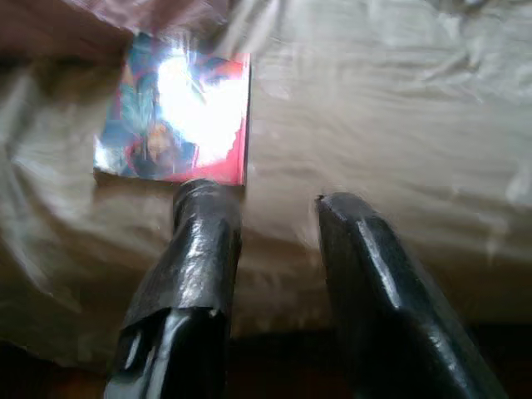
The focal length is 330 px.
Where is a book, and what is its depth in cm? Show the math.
Position in the image: (179, 113)
Edge pixels: (112, 103), (247, 119)
Apparent size = √((247 - 112)² + (119 - 103)²) = 136 px
Real size ≈ 15.3 cm
Depth = focal length × real size / apparent size = 330 × 15.3 / 136 = 37.1 cm
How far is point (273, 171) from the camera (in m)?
0.362
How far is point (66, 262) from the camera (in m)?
0.307
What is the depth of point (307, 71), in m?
0.474
